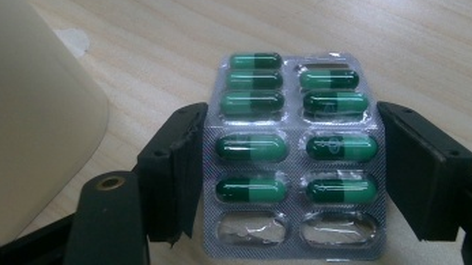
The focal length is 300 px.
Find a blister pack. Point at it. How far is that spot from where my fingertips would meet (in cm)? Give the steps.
Where the fingertips would meet: at (286, 119), depth: about 11.2 cm
Blister pack: at (294, 162), depth: about 8.0 cm
Ahead = object depth - fingertip depth = 8.0 - 11.2 = -3.2 cm
Right of the fingertips: about 0.0 cm
Down from the fingertips: about 1.0 cm
Total distance = sqrt(ahead^2 + right^2 + down^2) = sqrt((-3.2)^2 + 0.0^2 + 1.0^2) = 3.4 cm
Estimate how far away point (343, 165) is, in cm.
8.0
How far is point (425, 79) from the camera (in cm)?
12.4
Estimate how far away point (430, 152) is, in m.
0.07
